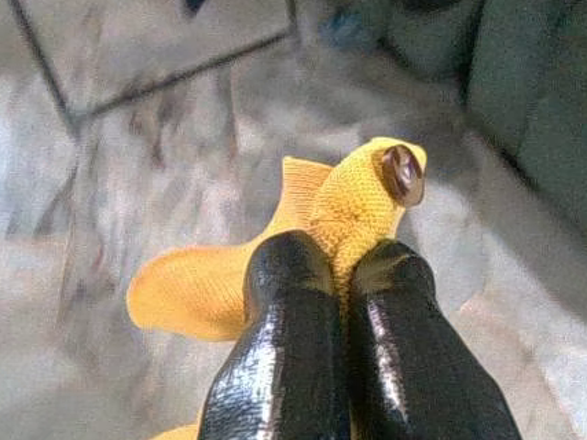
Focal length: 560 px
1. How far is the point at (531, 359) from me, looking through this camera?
about 86.2 cm
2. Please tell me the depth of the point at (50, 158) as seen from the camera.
about 106.3 cm
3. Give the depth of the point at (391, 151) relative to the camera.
about 9.4 cm
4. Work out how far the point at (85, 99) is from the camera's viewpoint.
about 116.9 cm
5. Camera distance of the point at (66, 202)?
about 100.0 cm
